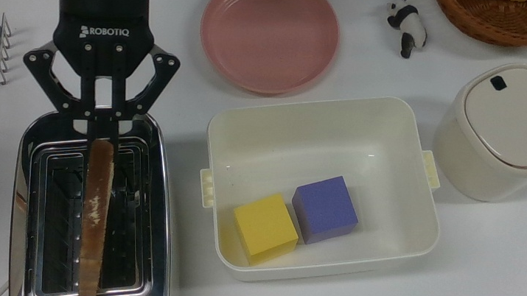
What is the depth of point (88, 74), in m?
0.55
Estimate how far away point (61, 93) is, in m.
0.56
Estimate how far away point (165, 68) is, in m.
0.57
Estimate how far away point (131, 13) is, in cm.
53.9
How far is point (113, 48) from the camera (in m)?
0.55
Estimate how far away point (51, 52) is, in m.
0.56
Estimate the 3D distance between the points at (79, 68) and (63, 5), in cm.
5.4
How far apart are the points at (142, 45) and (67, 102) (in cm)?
8.0
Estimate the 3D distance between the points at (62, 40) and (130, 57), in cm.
5.7
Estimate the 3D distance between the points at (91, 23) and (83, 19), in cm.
0.8
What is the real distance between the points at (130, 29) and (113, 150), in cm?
10.6
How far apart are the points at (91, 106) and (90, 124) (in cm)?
1.6
